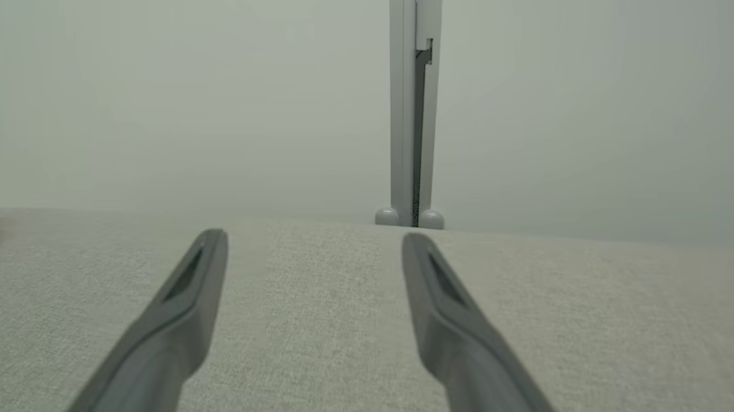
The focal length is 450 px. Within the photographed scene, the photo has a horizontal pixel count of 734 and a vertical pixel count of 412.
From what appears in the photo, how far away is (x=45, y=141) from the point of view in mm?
818

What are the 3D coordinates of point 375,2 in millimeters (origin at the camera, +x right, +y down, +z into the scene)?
(10, -275, 606)

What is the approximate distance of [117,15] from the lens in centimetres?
67.9

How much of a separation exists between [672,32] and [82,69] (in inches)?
34.67

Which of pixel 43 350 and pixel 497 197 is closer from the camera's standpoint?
pixel 43 350

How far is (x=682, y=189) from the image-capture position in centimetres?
63.7

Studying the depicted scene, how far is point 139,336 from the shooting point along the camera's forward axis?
7.1 cm

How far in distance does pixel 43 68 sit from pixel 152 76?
0.760ft

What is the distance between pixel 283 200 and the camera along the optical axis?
0.769 metres

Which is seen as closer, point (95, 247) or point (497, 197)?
point (95, 247)

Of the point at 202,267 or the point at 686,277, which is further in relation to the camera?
the point at 686,277

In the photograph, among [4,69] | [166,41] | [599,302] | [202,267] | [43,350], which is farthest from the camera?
[4,69]

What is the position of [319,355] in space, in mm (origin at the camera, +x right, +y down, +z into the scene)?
(-29, 90, 262)

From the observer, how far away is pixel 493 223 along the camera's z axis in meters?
0.712

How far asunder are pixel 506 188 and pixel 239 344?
20.42 inches

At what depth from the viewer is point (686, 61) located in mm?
571

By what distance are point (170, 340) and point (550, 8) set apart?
624mm

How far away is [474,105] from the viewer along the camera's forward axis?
64.2 cm

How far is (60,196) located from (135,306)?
2.462 feet

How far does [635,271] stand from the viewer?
0.358m

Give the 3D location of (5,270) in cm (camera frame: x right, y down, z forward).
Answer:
(-32.1, 5.7, 35.5)

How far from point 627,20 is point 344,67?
0.358 metres

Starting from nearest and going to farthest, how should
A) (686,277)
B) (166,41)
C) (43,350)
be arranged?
1. (43,350)
2. (686,277)
3. (166,41)
